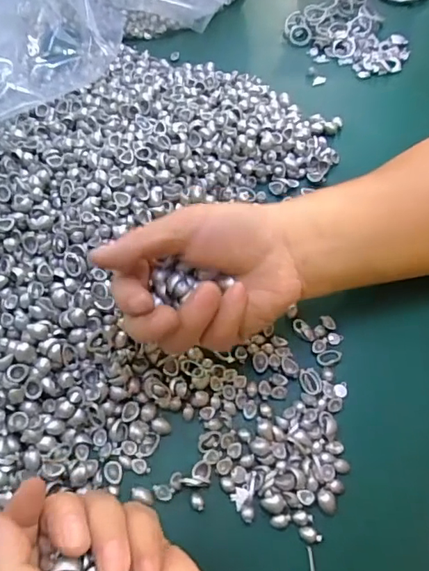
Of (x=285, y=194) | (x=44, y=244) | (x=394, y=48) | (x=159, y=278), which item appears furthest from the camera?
(x=394, y=48)

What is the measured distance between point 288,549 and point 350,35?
1.427ft

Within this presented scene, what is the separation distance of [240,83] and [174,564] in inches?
14.32

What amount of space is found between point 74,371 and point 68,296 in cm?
4.7

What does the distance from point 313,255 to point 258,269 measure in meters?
0.04

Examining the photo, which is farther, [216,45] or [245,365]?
[216,45]

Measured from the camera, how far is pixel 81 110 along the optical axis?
0.37 metres

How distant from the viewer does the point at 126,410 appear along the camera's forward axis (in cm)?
29.7

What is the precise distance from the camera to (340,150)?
40.7cm

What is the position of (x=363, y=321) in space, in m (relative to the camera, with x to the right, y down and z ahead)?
(0.100, 0.023, 0.344)

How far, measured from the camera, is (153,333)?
24.6 centimetres

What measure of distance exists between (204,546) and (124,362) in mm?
110

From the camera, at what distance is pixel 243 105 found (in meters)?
0.40

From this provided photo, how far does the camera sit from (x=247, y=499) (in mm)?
279

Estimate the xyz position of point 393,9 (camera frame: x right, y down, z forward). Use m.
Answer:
(0.174, -0.276, 0.484)

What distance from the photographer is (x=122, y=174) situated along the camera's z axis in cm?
33.8

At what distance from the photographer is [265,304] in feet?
0.89

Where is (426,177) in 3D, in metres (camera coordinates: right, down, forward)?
(0.125, -0.066, 0.299)

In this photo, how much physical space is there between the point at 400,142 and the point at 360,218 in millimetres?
171

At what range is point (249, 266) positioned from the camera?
26.4 centimetres

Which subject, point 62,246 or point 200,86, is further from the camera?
point 200,86

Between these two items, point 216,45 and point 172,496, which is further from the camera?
point 216,45

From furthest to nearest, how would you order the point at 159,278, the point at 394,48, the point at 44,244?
the point at 394,48
the point at 44,244
the point at 159,278
